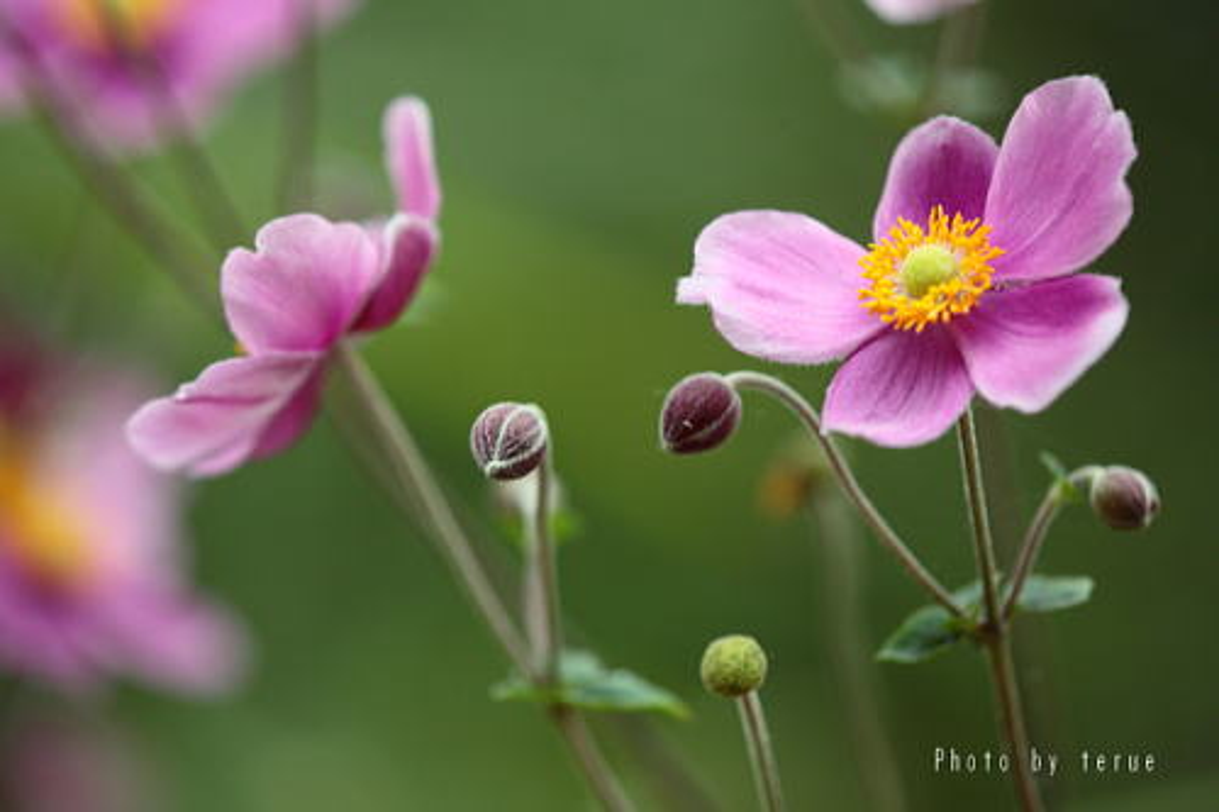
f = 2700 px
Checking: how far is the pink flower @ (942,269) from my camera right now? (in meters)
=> about 0.340 m
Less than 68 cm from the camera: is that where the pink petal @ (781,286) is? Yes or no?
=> yes
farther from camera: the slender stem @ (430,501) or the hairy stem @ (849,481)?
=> the slender stem
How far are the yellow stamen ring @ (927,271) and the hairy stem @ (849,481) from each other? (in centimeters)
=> about 3.7 cm
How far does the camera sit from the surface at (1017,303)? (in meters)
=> about 0.331 m
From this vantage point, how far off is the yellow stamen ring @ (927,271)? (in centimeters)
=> about 33.9 cm
